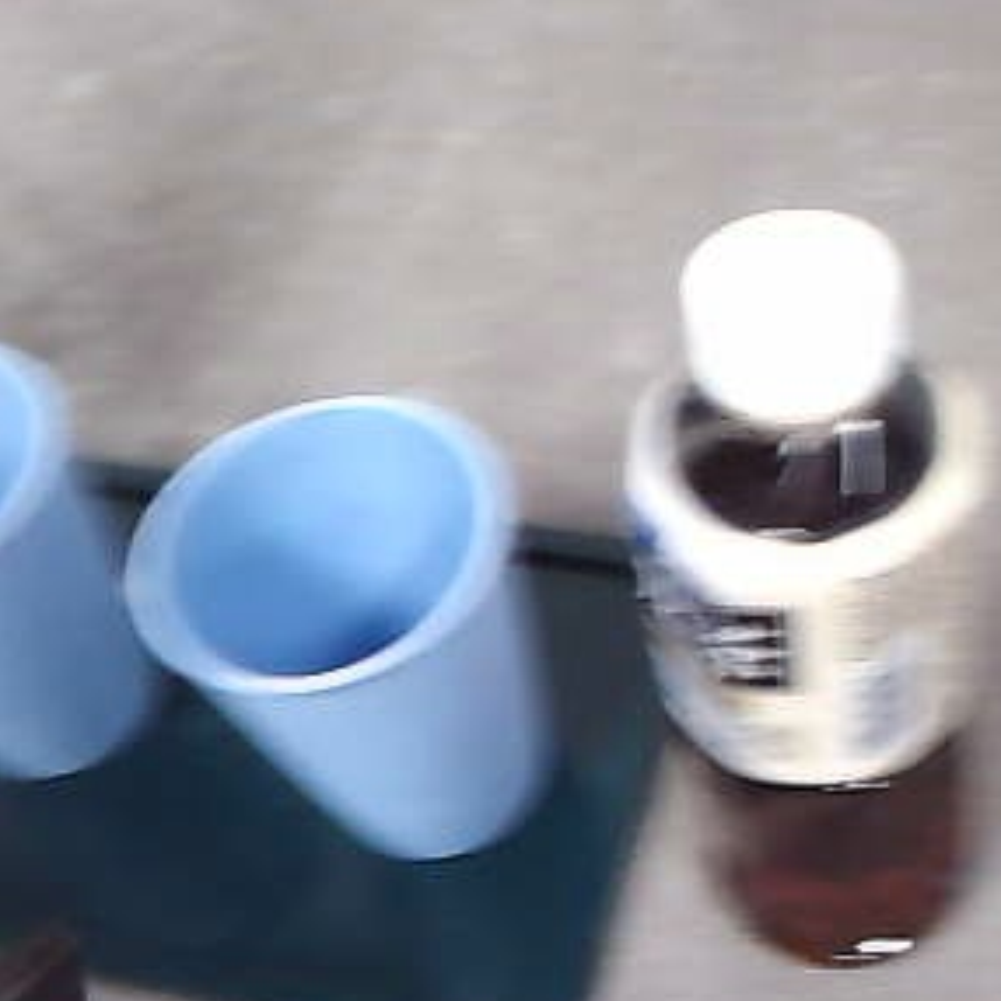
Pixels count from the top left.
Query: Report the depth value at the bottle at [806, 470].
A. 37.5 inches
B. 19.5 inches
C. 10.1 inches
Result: C
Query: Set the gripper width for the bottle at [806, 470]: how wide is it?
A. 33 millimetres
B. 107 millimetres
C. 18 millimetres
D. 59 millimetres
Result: D
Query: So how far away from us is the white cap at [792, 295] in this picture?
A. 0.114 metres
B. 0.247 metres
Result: B
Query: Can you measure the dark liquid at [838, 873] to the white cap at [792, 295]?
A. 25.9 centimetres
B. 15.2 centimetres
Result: B
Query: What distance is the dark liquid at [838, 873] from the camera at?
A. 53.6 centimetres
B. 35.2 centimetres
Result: B
